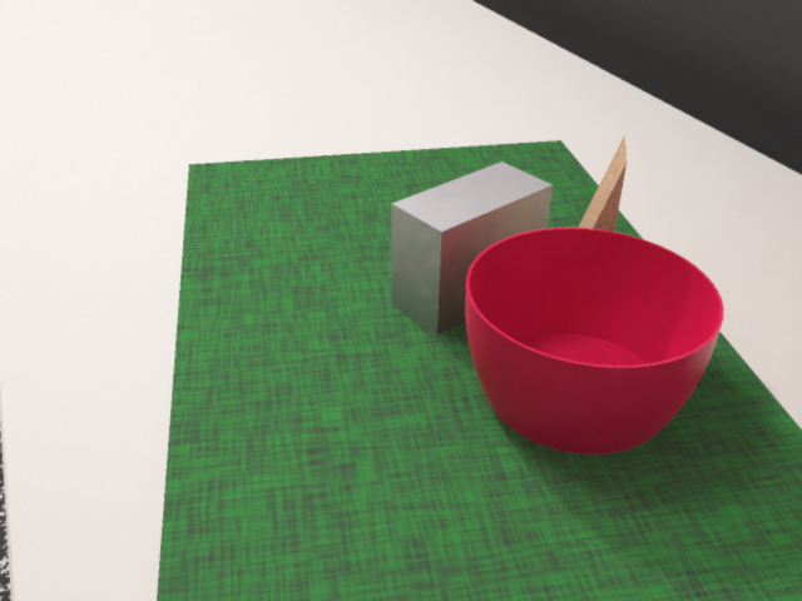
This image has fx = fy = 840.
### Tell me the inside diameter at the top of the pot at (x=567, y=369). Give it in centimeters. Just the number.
15.0

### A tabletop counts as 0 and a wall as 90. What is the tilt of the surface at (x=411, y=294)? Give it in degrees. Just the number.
90

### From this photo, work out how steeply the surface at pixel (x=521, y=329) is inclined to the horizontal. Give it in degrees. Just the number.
67

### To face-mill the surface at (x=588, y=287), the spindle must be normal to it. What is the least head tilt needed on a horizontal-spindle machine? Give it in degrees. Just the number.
12

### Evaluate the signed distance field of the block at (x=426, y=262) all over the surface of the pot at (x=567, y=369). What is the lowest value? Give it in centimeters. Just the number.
2.7

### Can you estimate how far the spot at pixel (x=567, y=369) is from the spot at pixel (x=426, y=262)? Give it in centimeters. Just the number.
16.1

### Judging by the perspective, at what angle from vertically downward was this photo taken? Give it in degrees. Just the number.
56

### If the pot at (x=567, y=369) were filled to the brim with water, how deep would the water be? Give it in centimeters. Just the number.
7.8

